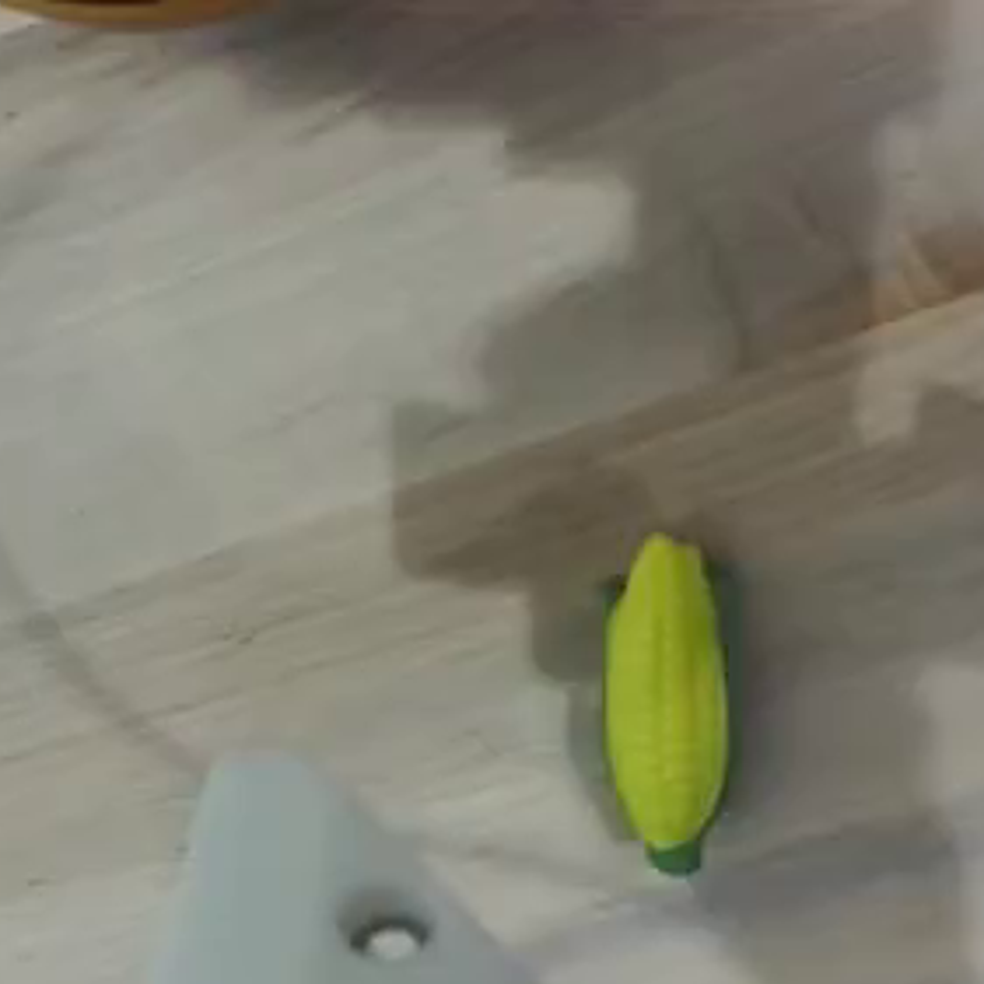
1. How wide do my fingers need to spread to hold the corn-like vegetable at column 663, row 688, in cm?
3.4
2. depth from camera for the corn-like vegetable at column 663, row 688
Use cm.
33.7
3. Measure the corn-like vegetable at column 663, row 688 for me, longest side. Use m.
0.091
